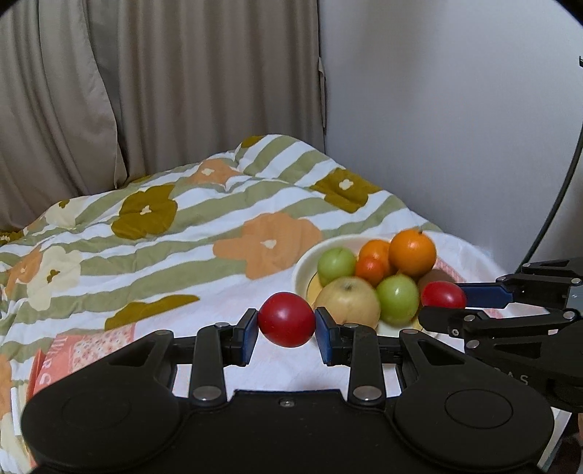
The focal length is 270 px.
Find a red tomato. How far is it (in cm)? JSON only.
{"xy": [287, 320], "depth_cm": 13.9}
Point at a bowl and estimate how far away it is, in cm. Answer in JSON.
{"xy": [304, 263], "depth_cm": 35.7}
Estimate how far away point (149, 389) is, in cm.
5.9
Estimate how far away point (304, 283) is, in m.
0.35
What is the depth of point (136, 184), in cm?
99.4
